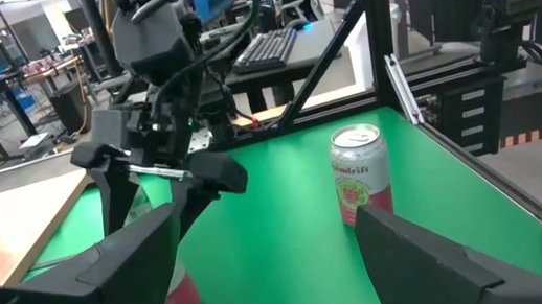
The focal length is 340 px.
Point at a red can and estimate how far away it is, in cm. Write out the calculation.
Location: (358, 149)
Edges: (335, 177), (388, 170)
Apparent span = √((388 − 335)² + (177 − 170)²) = 53 px
Actual span ≈ 5.9 cm
Distance from the camera = focal length × actual span / apparent span = 340 × 5.9 / 53 = 37.8 cm
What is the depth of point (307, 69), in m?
0.98
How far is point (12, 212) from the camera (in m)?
0.42
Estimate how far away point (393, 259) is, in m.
0.08
